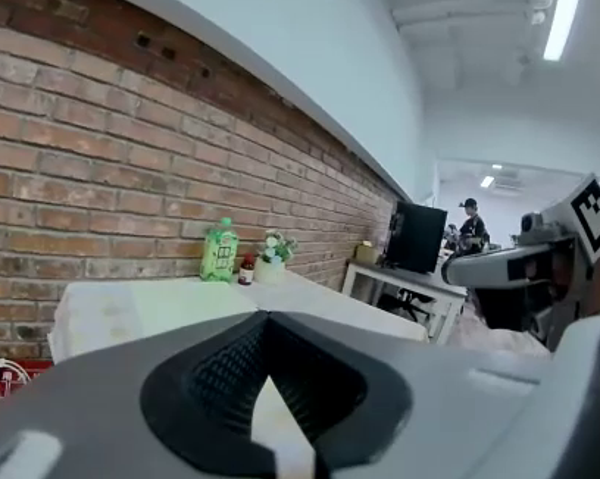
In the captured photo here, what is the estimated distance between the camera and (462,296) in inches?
47.08

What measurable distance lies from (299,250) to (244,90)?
74.9 cm

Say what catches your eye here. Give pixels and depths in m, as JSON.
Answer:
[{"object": "dark monitor", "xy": [413, 238], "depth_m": 1.615}, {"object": "white side desk", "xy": [402, 282], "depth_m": 1.405}]

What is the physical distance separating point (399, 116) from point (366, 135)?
0.85 metres

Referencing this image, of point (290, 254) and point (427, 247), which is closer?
point (290, 254)

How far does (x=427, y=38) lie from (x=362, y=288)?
2717mm

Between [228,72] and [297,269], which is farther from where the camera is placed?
[297,269]

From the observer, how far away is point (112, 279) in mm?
448

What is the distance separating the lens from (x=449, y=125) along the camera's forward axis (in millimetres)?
2650

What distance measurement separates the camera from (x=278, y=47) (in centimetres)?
51.0

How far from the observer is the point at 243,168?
70.1cm

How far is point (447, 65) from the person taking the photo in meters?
2.02

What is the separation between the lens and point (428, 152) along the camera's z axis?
2.85 meters

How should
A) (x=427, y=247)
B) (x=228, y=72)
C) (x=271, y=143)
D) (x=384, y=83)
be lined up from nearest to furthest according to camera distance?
(x=228, y=72) → (x=271, y=143) → (x=384, y=83) → (x=427, y=247)

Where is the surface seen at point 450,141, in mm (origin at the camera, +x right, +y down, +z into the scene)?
(2167, -1299, 2671)

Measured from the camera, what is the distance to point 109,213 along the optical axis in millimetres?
409

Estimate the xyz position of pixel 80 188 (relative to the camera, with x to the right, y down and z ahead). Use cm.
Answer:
(-47.9, -9.6, 34.0)

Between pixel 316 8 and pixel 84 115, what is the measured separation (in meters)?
0.89
